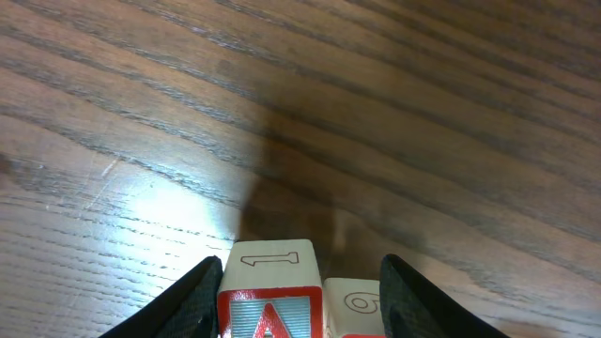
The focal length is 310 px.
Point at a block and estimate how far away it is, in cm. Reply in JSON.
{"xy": [269, 299], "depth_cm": 8.4}
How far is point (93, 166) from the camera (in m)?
0.103
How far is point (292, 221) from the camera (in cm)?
11.2
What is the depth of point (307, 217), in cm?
11.2
